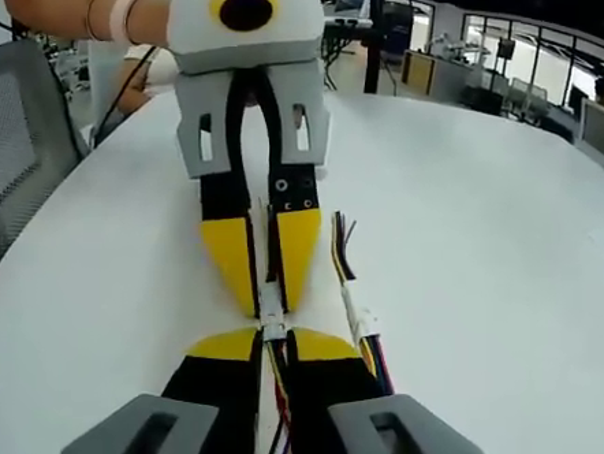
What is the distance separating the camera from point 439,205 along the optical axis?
23.5 cm

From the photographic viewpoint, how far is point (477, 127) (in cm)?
47.3

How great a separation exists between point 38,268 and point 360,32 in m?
0.606

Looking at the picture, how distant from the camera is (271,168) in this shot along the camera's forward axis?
0.139 m

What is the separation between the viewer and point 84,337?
107mm

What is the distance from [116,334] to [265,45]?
0.157 metres

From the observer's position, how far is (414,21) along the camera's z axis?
4433mm

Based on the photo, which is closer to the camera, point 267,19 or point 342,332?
point 267,19

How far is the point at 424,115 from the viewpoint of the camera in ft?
1.545

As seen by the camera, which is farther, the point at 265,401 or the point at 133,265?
the point at 133,265

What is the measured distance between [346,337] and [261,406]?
5.3cm

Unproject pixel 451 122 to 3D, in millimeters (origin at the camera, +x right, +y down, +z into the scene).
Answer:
(288, -188, 466)

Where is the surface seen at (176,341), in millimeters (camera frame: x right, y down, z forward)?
(-57, 55, 120)

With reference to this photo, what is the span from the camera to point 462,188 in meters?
0.267

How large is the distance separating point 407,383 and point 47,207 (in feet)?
0.955

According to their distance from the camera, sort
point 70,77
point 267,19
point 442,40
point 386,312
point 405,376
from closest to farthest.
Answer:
1. point 267,19
2. point 405,376
3. point 386,312
4. point 70,77
5. point 442,40

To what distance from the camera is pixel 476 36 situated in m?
4.121
